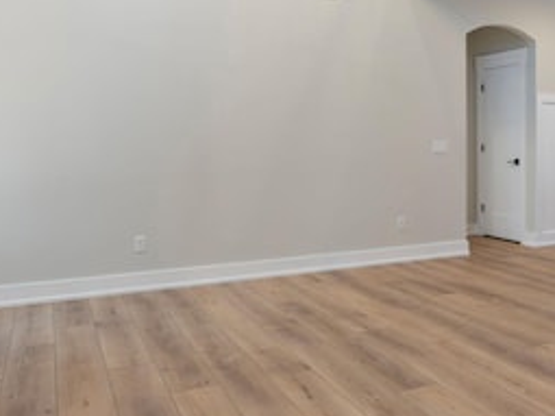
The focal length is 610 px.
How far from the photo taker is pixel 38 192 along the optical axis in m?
4.75

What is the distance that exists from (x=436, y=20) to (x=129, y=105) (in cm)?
291

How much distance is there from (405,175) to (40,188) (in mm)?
2994

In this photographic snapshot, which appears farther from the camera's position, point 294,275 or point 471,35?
point 471,35

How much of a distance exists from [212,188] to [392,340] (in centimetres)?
221

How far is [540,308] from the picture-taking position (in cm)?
385

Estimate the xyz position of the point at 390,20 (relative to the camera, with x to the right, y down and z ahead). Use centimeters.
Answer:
(106, -175, 545)

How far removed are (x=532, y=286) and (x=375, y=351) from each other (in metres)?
1.84

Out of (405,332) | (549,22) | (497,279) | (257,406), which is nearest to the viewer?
(257,406)

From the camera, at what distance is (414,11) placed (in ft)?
18.1

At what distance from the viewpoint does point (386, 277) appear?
5.01m

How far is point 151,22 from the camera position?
4.83 meters

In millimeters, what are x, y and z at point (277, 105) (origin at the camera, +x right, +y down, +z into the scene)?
(29, -874, 5180)

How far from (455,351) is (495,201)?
404cm

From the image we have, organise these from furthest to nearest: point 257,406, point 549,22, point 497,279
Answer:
point 549,22 > point 497,279 > point 257,406

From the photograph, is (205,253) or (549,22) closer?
(205,253)

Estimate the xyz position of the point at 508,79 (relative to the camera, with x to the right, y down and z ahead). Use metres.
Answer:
(2.62, -1.46, 6.45)

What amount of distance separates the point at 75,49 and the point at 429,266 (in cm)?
334

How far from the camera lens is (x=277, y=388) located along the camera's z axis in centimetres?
290

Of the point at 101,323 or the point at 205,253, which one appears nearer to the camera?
the point at 101,323

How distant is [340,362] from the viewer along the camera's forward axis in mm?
3162

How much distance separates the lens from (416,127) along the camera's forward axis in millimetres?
5640

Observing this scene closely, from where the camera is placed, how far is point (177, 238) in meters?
5.04
